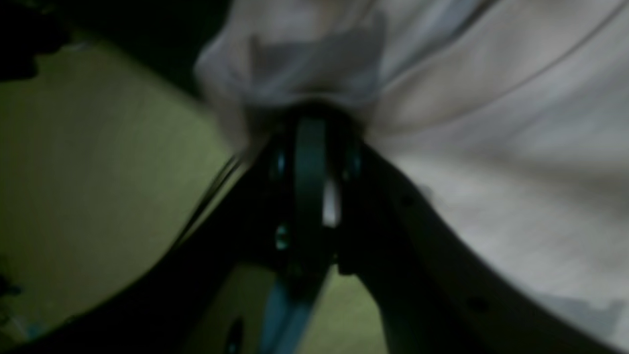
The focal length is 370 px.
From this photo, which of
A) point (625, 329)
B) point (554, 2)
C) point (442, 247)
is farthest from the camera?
point (625, 329)

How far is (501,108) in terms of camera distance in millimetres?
105

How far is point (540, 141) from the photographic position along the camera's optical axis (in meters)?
0.107

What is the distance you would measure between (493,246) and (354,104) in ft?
0.222

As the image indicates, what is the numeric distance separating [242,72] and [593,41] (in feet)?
0.329

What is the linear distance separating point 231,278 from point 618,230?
4.86 inches

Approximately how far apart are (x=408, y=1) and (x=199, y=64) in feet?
0.252

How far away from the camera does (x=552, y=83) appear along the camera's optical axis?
0.326 feet

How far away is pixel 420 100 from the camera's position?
110 mm

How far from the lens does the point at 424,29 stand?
99mm

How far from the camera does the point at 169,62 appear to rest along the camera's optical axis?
0.142 meters

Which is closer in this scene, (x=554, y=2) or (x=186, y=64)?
(x=554, y=2)

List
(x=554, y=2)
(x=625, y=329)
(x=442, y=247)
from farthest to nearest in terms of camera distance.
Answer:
(x=625, y=329) > (x=554, y=2) > (x=442, y=247)

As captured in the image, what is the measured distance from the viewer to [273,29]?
11.0cm

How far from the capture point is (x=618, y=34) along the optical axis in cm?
9.4

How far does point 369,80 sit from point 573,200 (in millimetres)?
76

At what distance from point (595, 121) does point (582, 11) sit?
0.032m

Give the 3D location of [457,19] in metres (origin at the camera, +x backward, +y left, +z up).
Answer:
(-0.097, -0.038, 0.042)

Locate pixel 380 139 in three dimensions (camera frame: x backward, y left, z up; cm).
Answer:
(-11.9, -2.2, 1.2)

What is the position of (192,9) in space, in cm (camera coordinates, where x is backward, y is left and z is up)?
(-12.9, 4.3, 5.9)

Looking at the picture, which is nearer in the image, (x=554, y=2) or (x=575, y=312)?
(x=554, y=2)

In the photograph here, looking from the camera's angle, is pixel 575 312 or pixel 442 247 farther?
pixel 575 312

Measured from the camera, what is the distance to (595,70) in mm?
97
